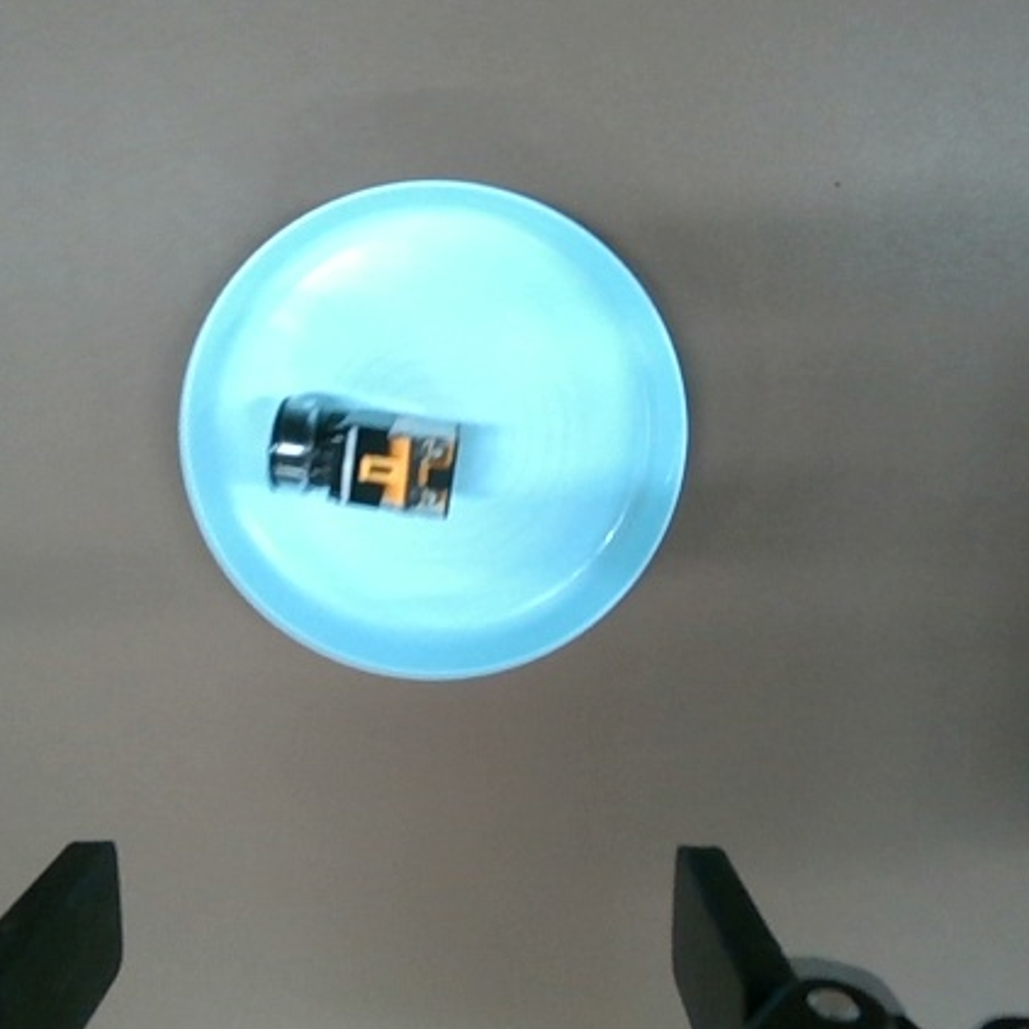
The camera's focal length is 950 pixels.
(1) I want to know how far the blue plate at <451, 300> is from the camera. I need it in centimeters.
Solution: 34.2cm
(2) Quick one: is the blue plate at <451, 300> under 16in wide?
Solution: yes
